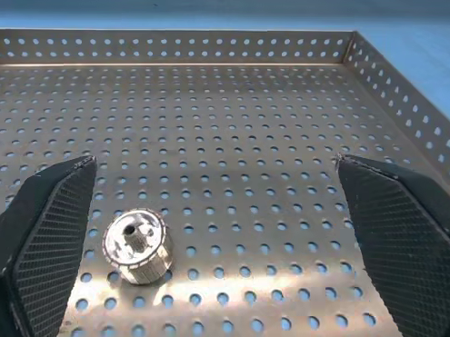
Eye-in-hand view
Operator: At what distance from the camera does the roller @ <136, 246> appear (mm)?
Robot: ~190 millimeters.
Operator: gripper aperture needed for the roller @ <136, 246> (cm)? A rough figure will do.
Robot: ~3 centimeters.
